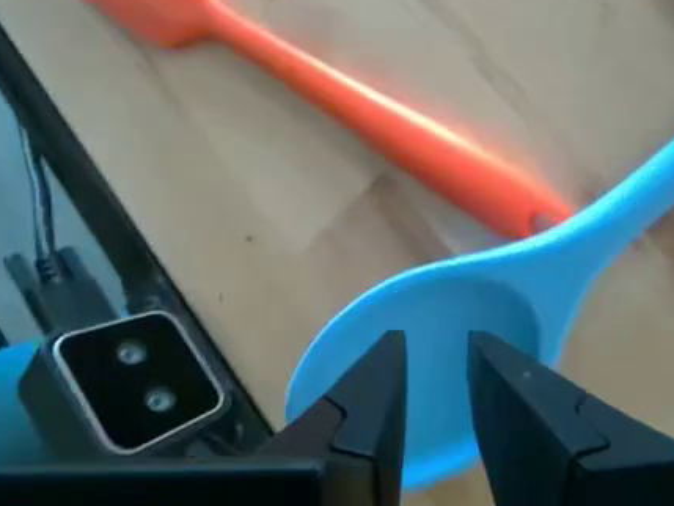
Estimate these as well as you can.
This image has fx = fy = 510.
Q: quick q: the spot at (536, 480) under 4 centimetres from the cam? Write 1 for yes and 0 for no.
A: 0
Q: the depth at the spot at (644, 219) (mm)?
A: 118
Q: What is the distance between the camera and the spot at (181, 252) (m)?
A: 0.203
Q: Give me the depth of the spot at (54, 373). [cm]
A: 15.7
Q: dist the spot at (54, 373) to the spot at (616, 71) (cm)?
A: 17.8
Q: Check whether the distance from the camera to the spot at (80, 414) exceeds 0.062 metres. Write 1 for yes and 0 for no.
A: 1
